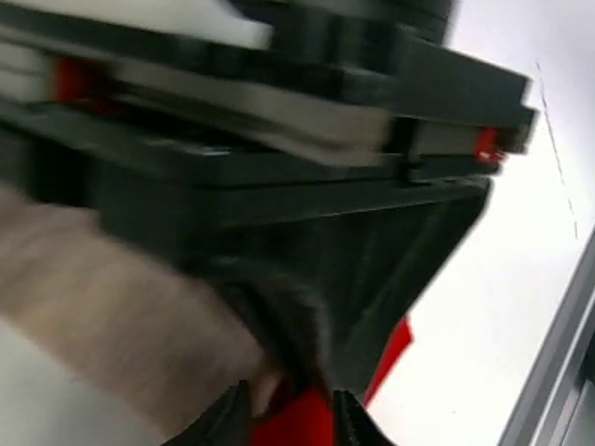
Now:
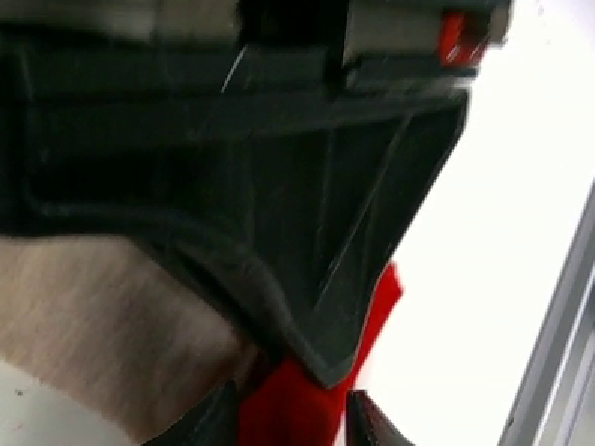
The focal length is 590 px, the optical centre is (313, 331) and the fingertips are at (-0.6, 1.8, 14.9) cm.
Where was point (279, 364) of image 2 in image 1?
[304, 392]
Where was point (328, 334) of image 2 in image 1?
[351, 369]
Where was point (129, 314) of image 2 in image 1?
[178, 335]
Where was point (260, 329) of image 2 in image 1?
[299, 360]
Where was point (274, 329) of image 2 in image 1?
[312, 361]
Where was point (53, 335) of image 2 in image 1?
[110, 346]
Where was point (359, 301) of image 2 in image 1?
[378, 344]
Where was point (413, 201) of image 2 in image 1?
[435, 266]
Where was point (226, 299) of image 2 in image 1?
[276, 332]
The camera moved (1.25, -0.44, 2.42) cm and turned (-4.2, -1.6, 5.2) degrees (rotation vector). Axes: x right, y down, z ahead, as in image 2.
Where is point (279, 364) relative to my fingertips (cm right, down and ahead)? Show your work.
In image 1: (304, 392)
Lens distortion: small
With the camera's turn undone = (304, 392) rotated by (4.2, 1.6, -5.2) degrees = (324, 348)
Shift in x = 324 - 279 = 45 px
Pixels from centre = 324 - 313 = 11 px
Depth = (focal length · move right - pixels from centre · move ahead) / shift = (590 · 1.25 - 11 · 2.42) / 45 = (737.5 - 26.62) / 45 = 710.88 / 45 = 15.8 cm
Right of the camera = (x - centre x) · depth / focal length = (279 - 313) · 15.8 / 590 = -0.9 cm
Down from the camera = (y - centre y) · depth / focal length = (364 - 331) · 15.8 / 590 = 0.9 cm
From the fingertips = (right, down, depth) - fingertips = (-0.9, 0.9, 15.8) - (-0.6, 1.8, 14.9) = (-0.3, -0.9, 0.9) cm
Would the fingertips close on that exact spot? maybe
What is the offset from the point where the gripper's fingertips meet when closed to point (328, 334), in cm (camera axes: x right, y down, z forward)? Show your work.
In image 1: (351, 369)
Lens distortion: small
With the camera's turn undone = (351, 369) rotated by (4.2, 1.6, -5.2) degrees = (369, 321)
Shift in x = 369 - 328 = 41 px
Pixels from centre = 369 - 313 = 56 px
Depth = (focal length · move right - pixels from centre · move ahead) / shift = (590 · 1.25 - 56 · 2.42) / 41 = (737.5 - 135.52) / 41 = 601.98 / 41 = 14.7 cm
Right of the camera = (x - centre x) · depth / focal length = (328 - 313) · 14.7 / 590 = 0.4 cm
Down from the camera = (y - centre y) · depth / focal length = (334 - 331) · 14.7 / 590 = 0.1 cm
From the fingertips = (right, down, depth) - fingertips = (0.4, 0.1, 14.7) - (-0.6, 1.8, 14.9) = (1.0, -1.7, -0.2) cm
Would the fingertips close on that exact spot? maybe
